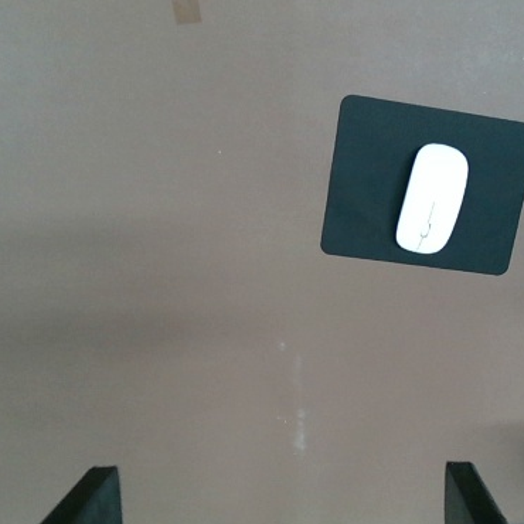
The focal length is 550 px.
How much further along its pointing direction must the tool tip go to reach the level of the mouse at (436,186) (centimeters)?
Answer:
39.9
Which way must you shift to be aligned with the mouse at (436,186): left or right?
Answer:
right
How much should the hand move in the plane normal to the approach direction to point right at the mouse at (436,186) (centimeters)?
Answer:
right 12.7; up 10.9
